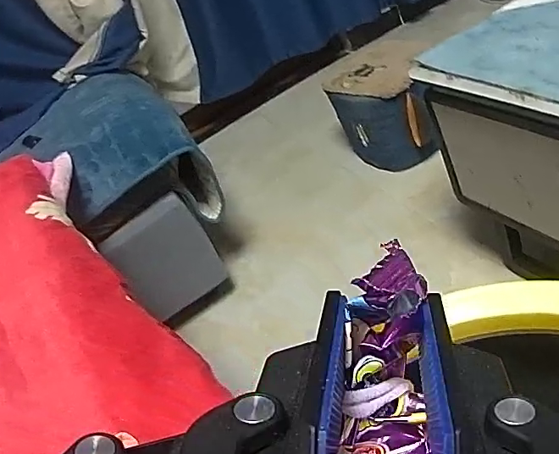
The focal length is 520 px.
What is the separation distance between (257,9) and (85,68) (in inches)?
27.27

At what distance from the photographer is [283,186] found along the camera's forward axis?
151.5 centimetres

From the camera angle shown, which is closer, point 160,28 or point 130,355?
point 130,355

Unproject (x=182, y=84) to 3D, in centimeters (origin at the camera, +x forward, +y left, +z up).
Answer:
(188.5, 37.7, 52.3)

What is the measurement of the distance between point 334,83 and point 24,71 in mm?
1112

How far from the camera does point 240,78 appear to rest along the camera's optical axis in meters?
1.963

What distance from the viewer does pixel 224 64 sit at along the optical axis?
191.4cm

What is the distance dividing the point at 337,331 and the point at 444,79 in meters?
0.660

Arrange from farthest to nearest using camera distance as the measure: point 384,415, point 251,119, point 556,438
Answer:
point 251,119, point 384,415, point 556,438

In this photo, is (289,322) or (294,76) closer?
(289,322)

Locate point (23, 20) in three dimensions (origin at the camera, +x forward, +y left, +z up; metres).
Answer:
(1.527, 0.910, 0.663)

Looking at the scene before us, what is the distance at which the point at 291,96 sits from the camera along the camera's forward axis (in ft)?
6.579

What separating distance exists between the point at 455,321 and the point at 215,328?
964mm

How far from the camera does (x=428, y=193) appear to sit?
3.925 ft

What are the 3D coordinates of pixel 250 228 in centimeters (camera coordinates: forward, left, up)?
(142.0, 8.0, -0.4)

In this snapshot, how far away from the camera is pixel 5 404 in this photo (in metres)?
0.273

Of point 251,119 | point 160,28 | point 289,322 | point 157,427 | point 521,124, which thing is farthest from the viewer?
point 251,119

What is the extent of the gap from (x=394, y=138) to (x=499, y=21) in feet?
1.734

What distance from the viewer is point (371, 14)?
2.024 metres

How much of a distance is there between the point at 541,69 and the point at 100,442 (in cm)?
66.3

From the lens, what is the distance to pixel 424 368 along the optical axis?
0.320ft

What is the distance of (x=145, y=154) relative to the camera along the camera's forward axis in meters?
1.032

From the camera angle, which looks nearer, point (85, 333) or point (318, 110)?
point (85, 333)
